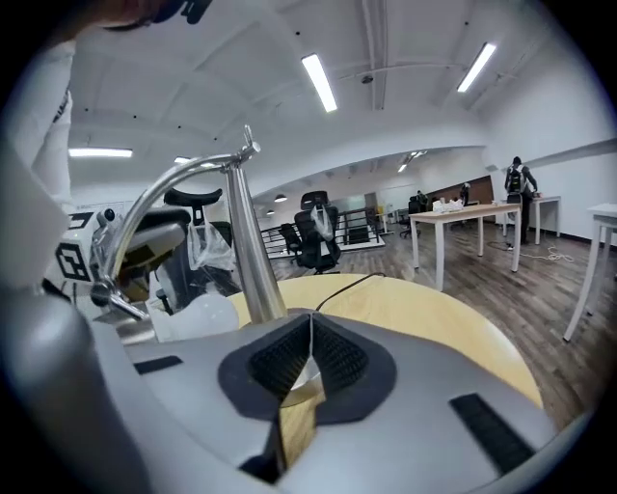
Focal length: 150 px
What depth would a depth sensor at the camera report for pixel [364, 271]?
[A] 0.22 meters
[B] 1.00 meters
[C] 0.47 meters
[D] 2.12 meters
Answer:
[D] 2.12 meters
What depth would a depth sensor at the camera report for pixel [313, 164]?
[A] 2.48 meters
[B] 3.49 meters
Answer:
[B] 3.49 meters
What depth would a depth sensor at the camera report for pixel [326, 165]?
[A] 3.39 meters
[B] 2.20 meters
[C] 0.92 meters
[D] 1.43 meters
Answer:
[A] 3.39 meters
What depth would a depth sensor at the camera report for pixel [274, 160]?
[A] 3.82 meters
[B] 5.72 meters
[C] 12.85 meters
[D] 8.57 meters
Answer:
[A] 3.82 meters
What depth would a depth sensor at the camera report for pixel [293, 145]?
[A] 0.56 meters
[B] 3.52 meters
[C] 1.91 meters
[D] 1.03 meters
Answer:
[B] 3.52 meters
